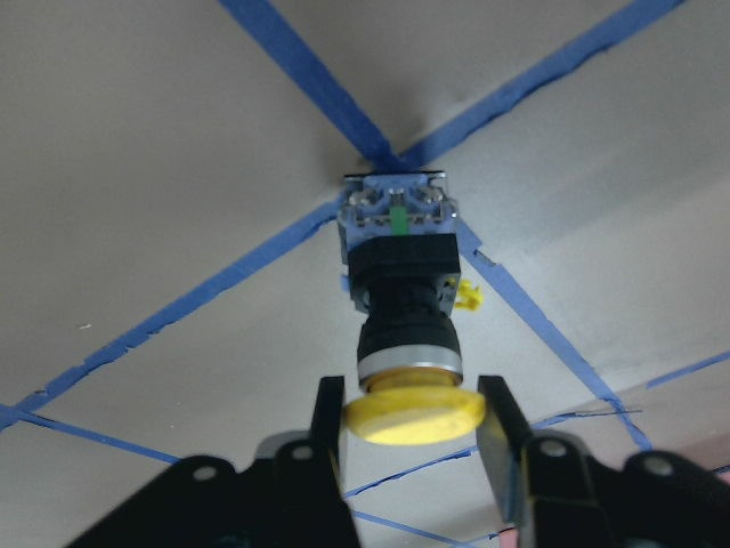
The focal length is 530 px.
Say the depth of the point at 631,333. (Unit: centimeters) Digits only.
28.4
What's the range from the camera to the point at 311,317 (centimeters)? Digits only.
24.1
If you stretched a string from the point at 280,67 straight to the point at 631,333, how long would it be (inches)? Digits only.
9.0
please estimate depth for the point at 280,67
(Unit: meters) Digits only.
0.151
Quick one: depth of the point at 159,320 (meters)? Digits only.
0.229
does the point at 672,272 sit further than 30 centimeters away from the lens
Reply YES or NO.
NO
